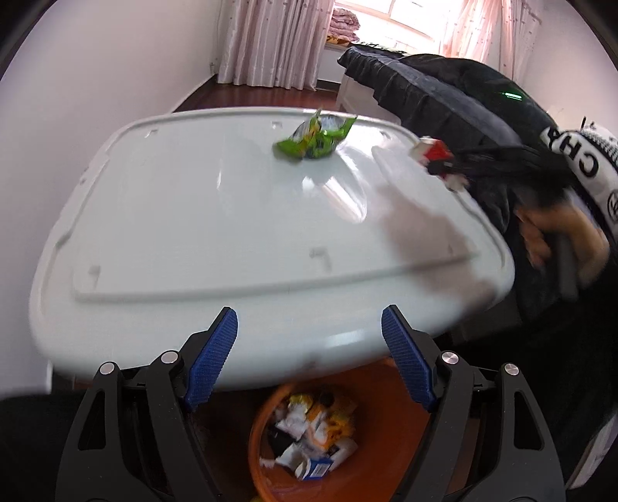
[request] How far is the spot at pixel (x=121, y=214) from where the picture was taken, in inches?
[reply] Around 7.9 inches.
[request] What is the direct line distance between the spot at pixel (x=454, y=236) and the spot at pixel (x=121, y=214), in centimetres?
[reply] Roughly 41.7 centimetres in a straight line.
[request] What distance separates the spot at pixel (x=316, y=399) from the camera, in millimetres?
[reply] Roughly 390 millimetres.
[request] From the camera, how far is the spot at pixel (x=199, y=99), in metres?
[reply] That's 1.240 metres.
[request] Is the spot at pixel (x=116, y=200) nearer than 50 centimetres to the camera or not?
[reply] yes
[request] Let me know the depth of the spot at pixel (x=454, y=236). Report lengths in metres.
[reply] I'd estimate 0.281 metres.
